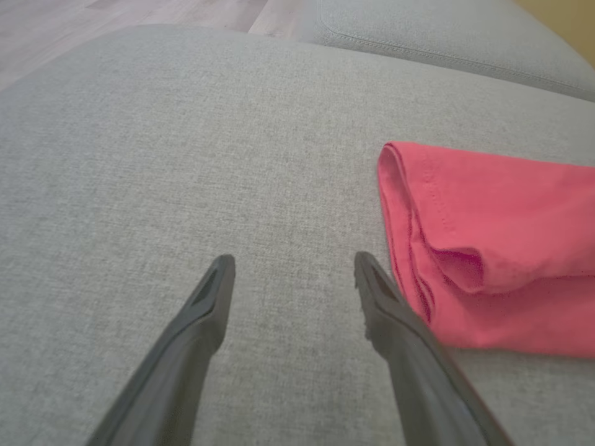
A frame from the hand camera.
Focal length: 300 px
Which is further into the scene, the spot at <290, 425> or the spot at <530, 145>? It's the spot at <530, 145>.
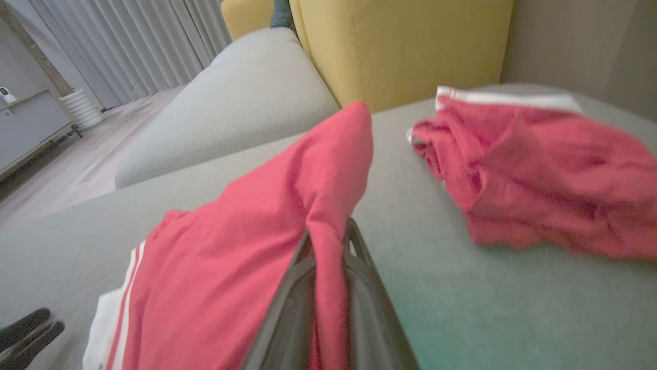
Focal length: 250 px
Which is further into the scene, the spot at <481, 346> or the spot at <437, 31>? It's the spot at <437, 31>.
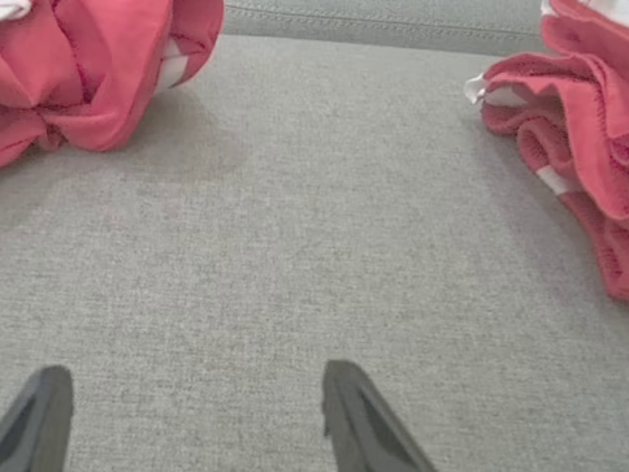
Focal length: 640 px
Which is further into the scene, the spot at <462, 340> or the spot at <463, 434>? It's the spot at <462, 340>.
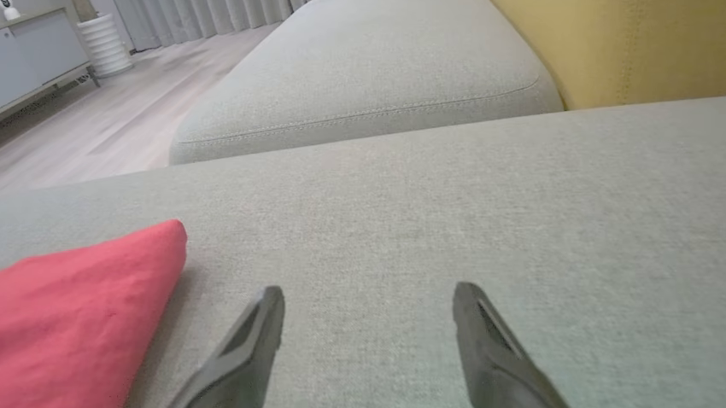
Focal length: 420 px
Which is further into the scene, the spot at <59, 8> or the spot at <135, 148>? It's the spot at <59, 8>.
